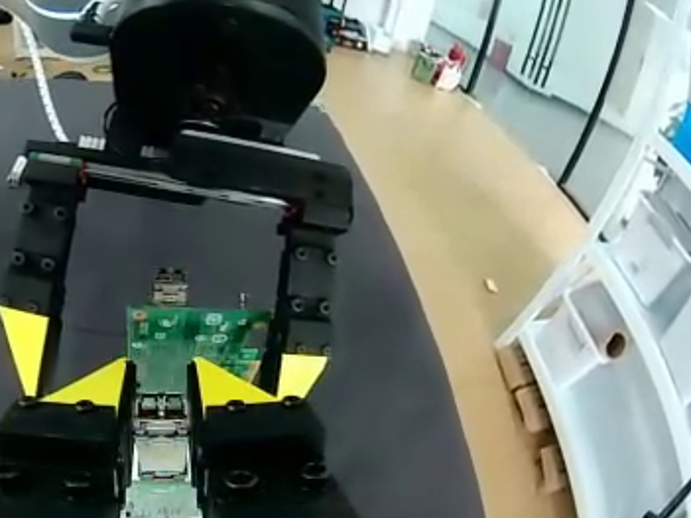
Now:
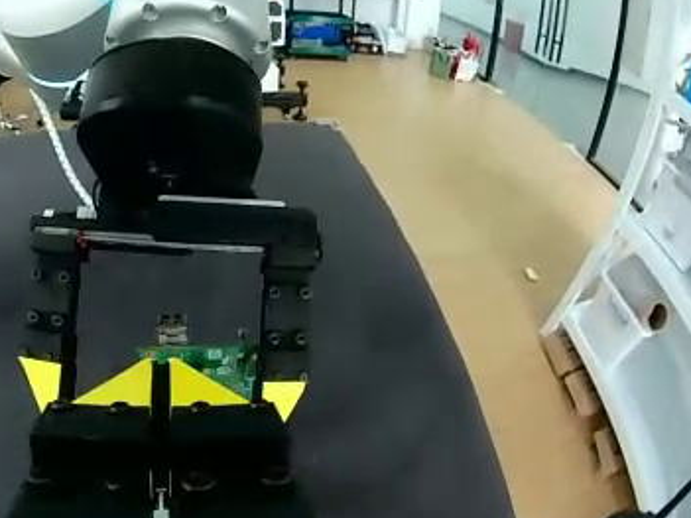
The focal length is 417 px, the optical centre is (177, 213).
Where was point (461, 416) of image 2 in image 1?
[440, 413]
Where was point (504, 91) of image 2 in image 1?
[484, 106]
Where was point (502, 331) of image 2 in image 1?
[458, 338]
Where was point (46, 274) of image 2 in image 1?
[39, 209]
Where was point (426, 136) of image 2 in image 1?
[400, 137]
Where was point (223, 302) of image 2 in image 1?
[206, 271]
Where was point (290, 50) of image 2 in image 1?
hidden
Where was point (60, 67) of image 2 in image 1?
out of view
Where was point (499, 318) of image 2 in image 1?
[455, 324]
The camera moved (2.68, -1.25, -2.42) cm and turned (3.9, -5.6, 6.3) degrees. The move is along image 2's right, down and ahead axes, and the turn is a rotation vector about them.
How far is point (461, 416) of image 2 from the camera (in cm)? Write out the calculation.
Match in image 1: (440, 413)
Lens distortion: too large to triangulate
Depth by eye ≈ 26.4 cm
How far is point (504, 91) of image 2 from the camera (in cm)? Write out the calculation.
Match in image 1: (484, 106)
Lens distortion: too large to triangulate
Depth by eye ≈ 300.7 cm
